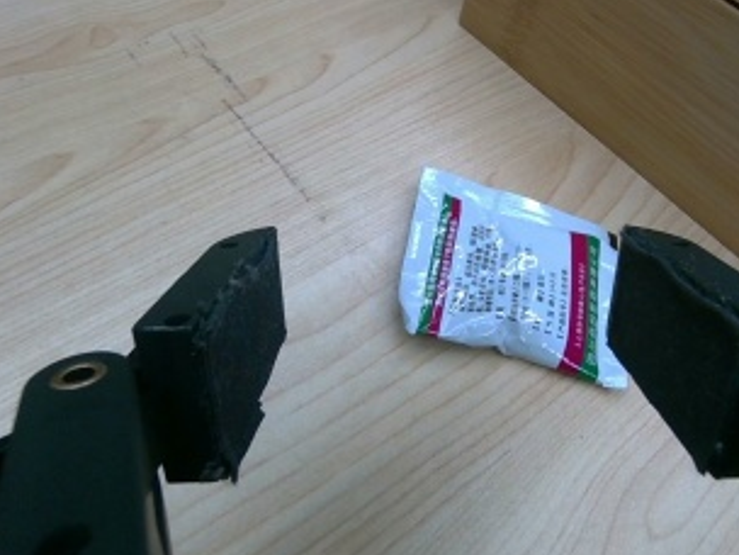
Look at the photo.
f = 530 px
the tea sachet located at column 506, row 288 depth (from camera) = 17.6 cm
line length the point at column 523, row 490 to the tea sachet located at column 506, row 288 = 6.4 cm
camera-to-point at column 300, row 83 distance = 23.5 cm
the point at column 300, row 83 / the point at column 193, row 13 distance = 6.7 cm
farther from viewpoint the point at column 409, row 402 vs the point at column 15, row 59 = the point at column 15, row 59
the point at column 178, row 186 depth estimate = 20.1 cm
